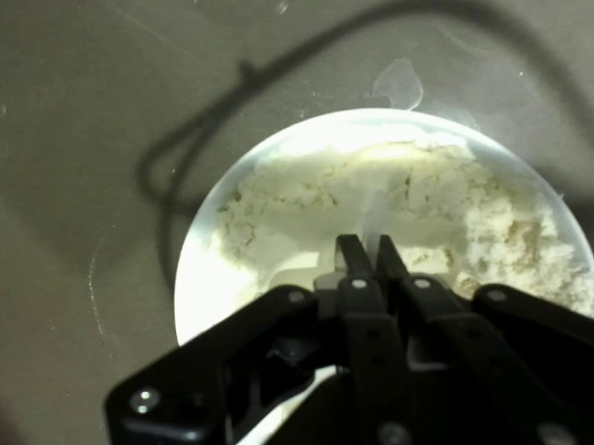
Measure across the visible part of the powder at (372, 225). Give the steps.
Real size ≈ 13.0 cm
Endpoints: (218, 221), (557, 231)
Size in pixels = sqrt((557 - 218)^2 + (231 - 221)^2) = 339 px
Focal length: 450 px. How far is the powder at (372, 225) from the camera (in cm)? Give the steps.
Distance from the camera = focal length * real size / size in pixels = 450 * 13.0 / 339 = 17.3 cm
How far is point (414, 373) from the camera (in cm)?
9.5
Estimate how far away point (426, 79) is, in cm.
23.0
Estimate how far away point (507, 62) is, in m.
0.221
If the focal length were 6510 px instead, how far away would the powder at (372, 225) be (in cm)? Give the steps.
Distance from the camera = focal length * real size / size in pixels = 6510 * 13.0 / 339 = 249.6 cm
